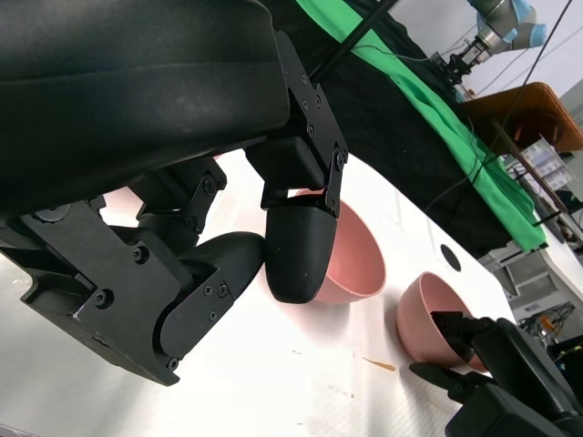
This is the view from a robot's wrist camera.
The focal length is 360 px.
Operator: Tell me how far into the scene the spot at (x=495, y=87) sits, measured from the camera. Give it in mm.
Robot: around 1532 millimeters
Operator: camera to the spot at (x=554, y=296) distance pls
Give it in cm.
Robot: around 123.4 centimeters
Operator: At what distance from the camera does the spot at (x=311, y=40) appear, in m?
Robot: around 0.782 meters
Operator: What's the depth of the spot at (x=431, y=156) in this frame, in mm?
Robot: around 871 millimeters
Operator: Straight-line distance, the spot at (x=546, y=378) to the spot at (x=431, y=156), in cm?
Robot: around 66.9 centimeters
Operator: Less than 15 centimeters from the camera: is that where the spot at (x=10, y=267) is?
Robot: no
